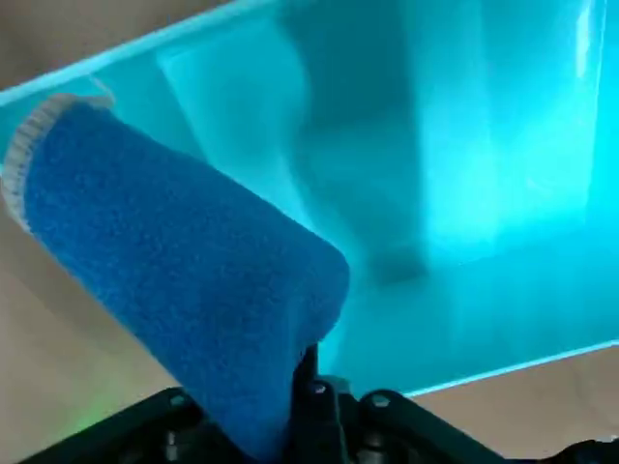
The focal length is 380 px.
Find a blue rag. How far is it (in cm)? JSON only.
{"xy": [226, 289], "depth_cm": 10.5}
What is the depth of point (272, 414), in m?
0.100
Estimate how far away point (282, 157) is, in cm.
25.4
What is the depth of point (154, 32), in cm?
21.2
